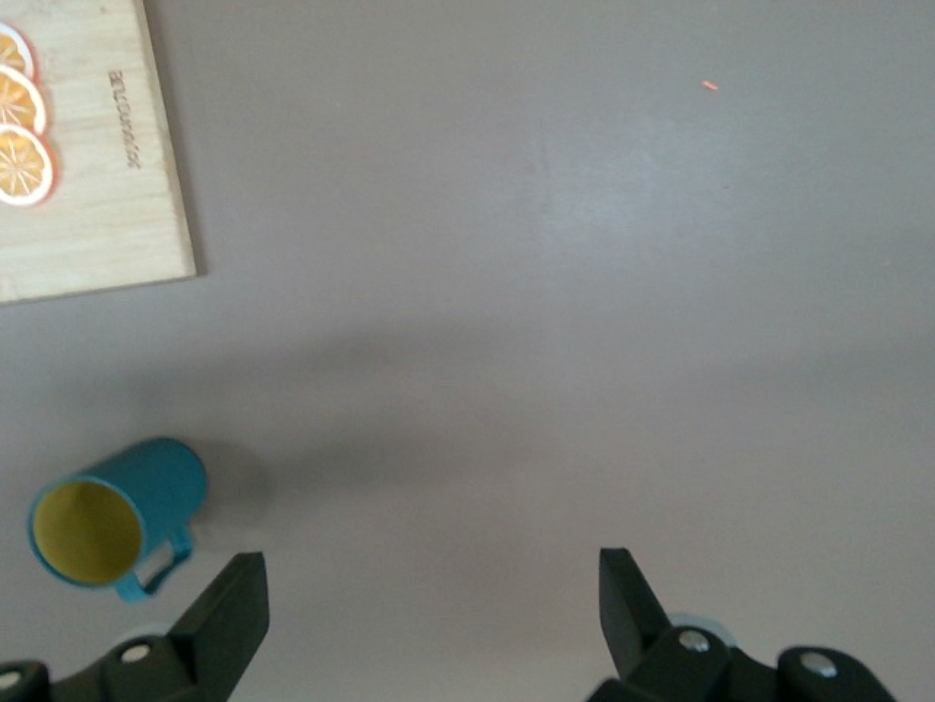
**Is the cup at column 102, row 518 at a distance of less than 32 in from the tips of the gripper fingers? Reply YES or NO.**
YES.

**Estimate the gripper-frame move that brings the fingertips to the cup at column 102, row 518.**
Shift 277 mm to the left, 102 mm down and 270 mm forward.

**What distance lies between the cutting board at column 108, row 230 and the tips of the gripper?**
That's about 400 mm.

